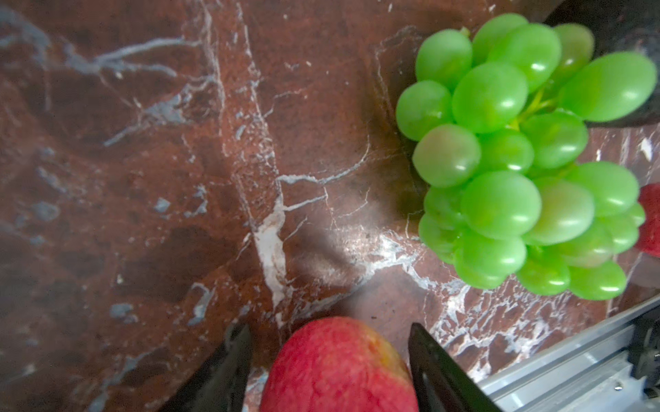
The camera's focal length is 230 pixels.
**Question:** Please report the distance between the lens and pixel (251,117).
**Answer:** 0.085 metres

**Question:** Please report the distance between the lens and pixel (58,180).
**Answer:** 0.070 metres

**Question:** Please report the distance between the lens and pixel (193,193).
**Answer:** 0.083 metres

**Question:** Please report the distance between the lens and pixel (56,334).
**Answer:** 0.076 metres

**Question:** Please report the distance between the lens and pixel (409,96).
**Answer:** 0.078 metres

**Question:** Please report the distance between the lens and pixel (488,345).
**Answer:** 0.163 metres

